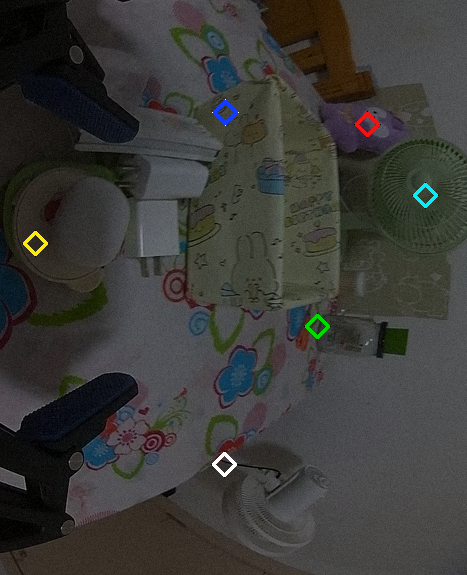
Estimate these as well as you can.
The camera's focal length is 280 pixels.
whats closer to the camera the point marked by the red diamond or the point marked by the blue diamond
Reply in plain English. Going with the point marked by the blue diamond.
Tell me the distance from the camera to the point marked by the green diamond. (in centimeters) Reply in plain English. Roughly 53.3 centimeters.
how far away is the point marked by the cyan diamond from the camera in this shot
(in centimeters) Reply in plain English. 33.2 centimeters from the camera.
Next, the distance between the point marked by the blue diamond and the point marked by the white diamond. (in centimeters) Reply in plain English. 110.5 centimeters
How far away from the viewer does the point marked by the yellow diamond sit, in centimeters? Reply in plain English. It's about 12.9 centimeters away.
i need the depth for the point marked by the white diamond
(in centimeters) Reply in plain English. 91.7 centimeters.
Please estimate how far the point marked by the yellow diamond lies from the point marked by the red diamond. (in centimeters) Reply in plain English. roughly 63.6 centimeters
